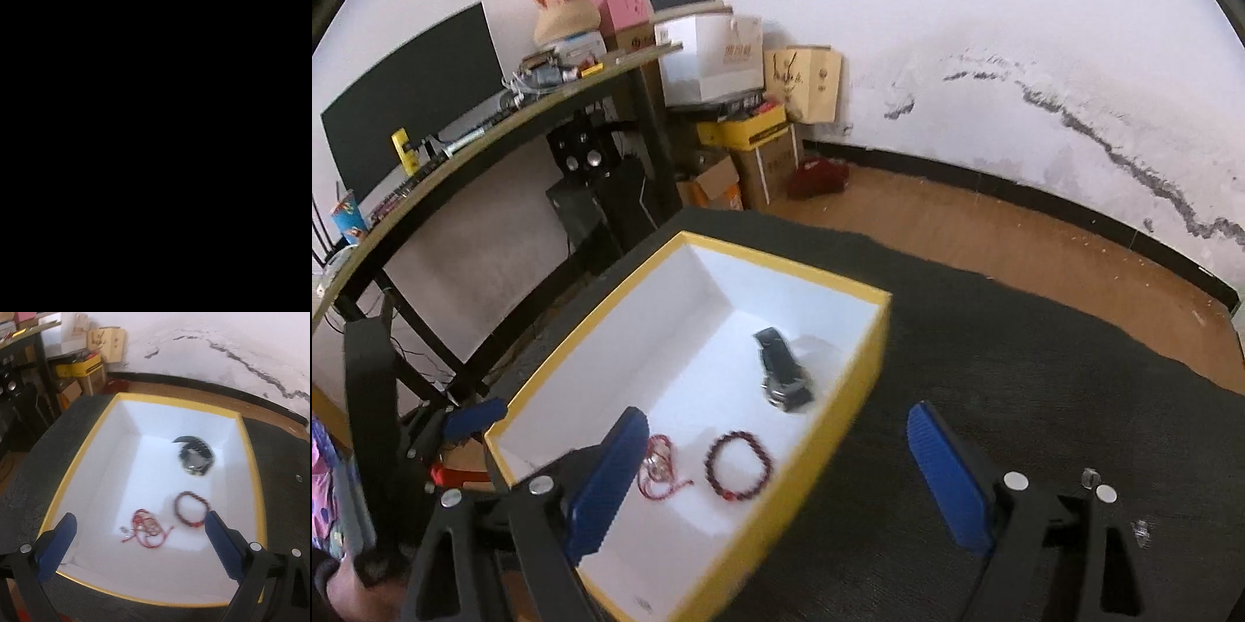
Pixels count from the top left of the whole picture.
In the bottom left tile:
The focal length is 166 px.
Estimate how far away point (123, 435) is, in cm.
37.1
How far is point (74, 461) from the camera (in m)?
0.20
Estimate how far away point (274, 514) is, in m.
0.25
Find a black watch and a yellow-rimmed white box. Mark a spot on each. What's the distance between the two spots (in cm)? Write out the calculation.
Black watch: at (194, 458), depth ~ 29.7 cm
Yellow-rimmed white box: at (82, 452), depth ~ 21.5 cm
Gap in the image plane ~ 18.1 cm
Depth gap = 29.7 - 21.5 = 8.2 cm
Straight-line distance = sqrt(gap in the image plane**2 + depth gap**2) = sqrt(18.1**2 + 8.2**2) = 19.9 cm
